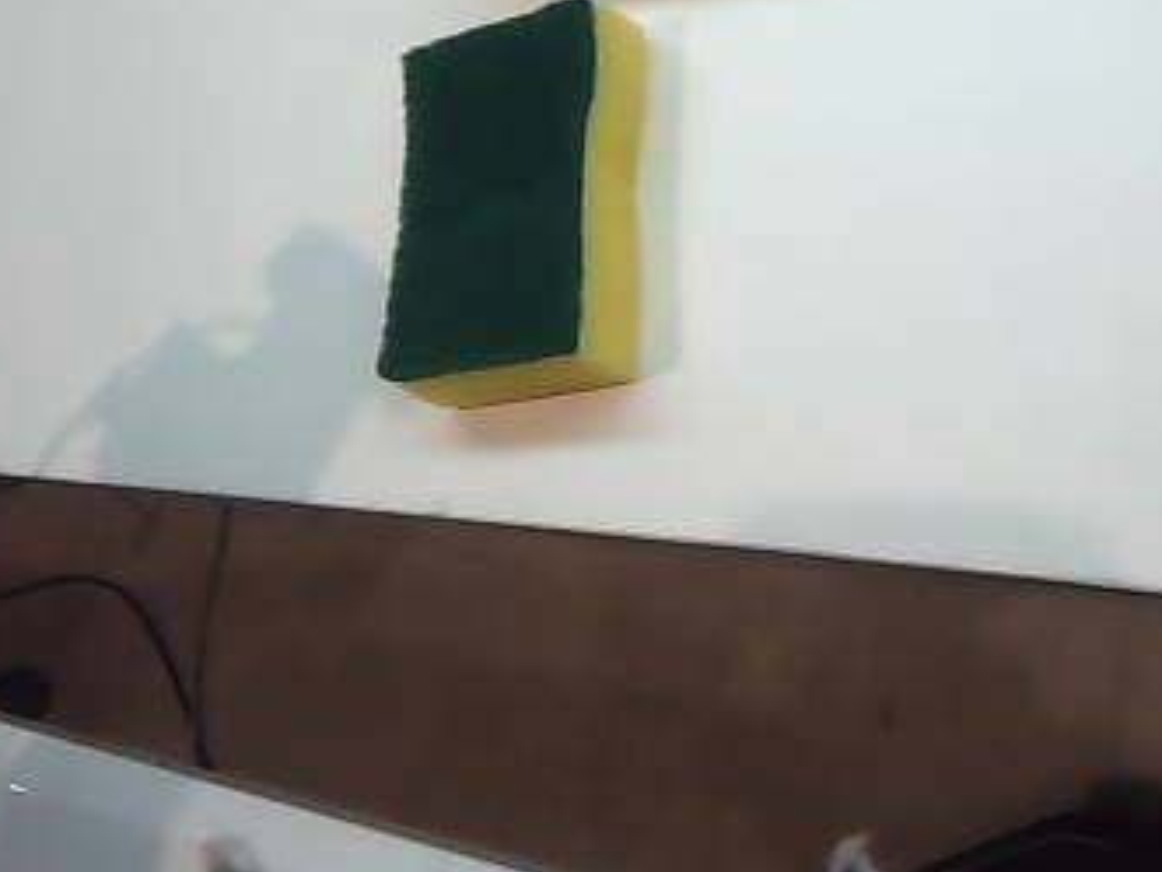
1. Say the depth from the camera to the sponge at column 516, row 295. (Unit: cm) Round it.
42 cm
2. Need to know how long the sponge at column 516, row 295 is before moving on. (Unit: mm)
107 mm
